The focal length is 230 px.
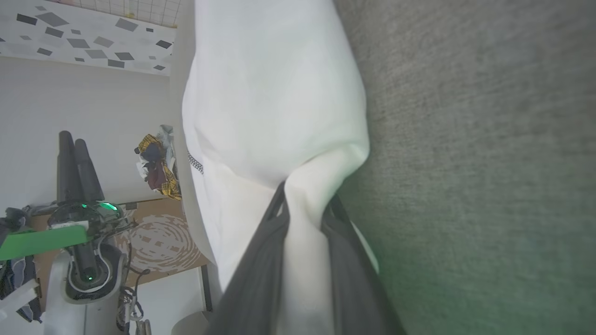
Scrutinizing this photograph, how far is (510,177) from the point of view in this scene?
57 millimetres

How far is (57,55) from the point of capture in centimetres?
113.7

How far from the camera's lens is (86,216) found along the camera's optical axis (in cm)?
25.9

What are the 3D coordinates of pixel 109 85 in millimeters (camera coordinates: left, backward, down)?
(1140, -1342, -485)

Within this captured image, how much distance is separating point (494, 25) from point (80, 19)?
4.863 feet

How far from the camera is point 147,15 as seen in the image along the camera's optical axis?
1.004m

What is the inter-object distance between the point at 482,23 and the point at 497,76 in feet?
0.049

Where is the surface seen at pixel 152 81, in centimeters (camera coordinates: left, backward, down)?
(98.3, -152.6, -57.3)

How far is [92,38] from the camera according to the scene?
3.544ft

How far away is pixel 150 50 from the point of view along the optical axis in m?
1.264

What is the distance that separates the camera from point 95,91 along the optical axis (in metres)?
1.296

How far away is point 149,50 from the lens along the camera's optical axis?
1264 mm

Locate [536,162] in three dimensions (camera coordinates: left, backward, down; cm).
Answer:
(-5.7, -5.3, -0.1)

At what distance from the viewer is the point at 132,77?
1.433 metres
